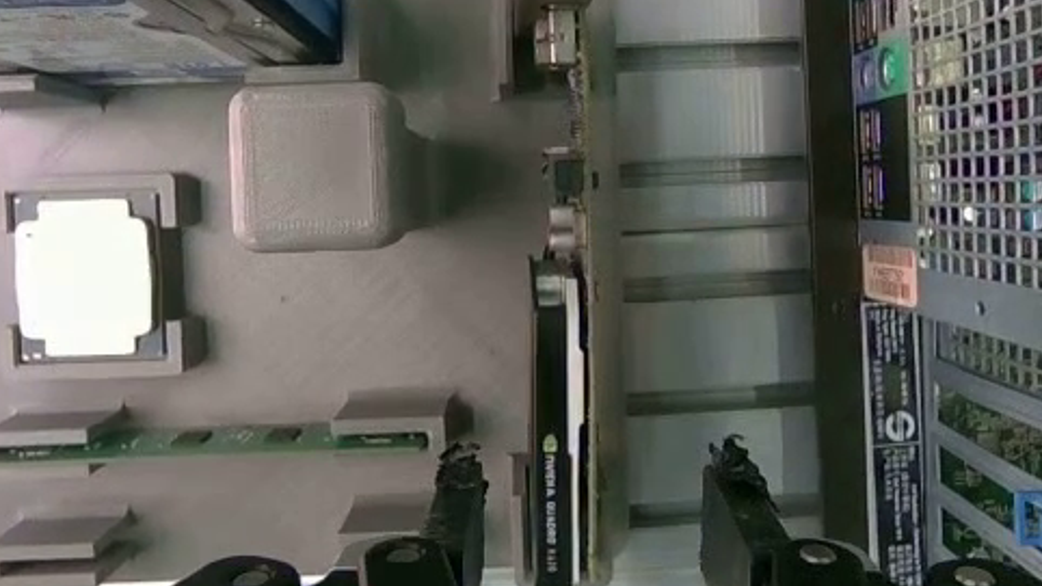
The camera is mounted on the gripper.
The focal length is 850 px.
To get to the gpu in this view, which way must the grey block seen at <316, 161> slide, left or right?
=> right
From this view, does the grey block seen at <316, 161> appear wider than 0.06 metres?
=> nope
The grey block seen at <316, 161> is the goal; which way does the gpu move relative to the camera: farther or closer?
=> closer
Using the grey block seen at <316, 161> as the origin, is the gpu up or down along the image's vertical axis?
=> down
